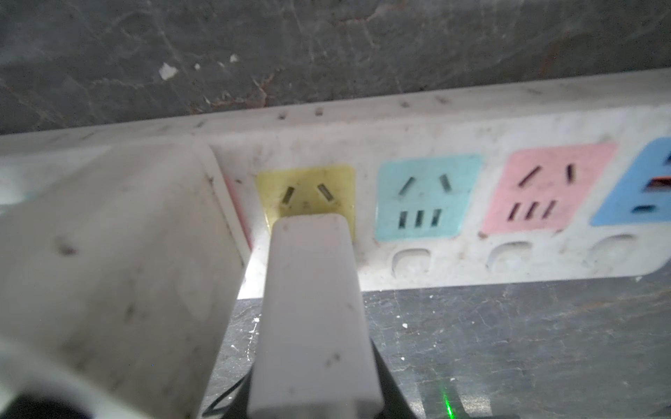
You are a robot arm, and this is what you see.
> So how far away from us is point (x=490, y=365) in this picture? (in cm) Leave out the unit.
23.4
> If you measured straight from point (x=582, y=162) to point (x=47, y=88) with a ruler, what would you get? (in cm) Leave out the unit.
19.3
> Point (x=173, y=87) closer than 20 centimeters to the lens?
yes
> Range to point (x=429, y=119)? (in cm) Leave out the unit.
7.2
